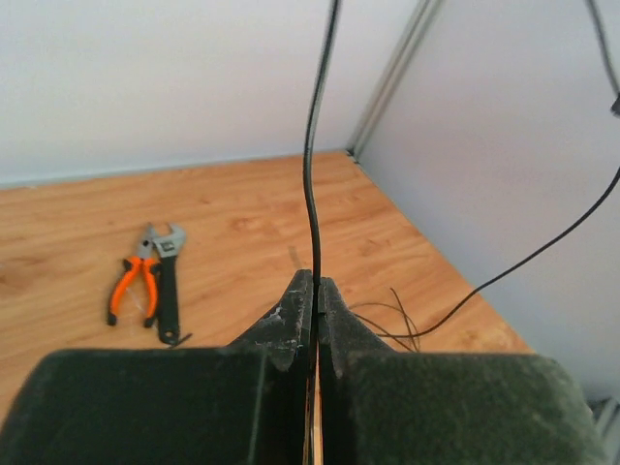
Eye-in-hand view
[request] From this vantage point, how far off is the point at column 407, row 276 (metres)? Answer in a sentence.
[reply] From where the picture was taken, the point at column 407, row 276 is about 0.687 metres away.
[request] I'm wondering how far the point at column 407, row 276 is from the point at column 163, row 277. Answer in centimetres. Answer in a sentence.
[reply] The point at column 163, row 277 and the point at column 407, row 276 sit about 41.4 centimetres from each other.
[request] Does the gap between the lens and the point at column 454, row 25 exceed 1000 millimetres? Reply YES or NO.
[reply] NO.
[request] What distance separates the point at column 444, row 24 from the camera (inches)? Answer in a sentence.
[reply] The point at column 444, row 24 has a depth from the camera of 29.1 inches.
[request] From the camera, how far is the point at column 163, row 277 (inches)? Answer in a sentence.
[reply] Looking through the camera, the point at column 163, row 277 is about 19.5 inches away.
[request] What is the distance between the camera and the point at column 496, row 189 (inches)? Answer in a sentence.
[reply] The depth of the point at column 496, row 189 is 28.8 inches.
